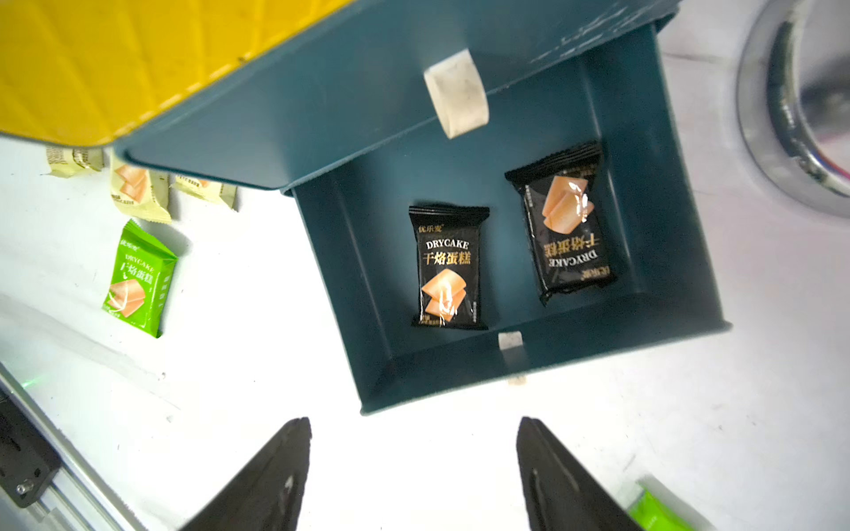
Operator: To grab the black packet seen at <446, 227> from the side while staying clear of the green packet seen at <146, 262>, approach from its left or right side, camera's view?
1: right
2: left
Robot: 1
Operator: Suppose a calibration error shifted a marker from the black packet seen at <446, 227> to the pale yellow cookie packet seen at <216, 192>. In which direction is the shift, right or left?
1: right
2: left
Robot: 2
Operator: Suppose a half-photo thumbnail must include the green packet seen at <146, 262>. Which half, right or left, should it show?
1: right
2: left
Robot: 2
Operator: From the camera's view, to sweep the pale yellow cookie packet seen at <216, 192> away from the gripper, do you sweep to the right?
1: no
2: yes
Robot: 1
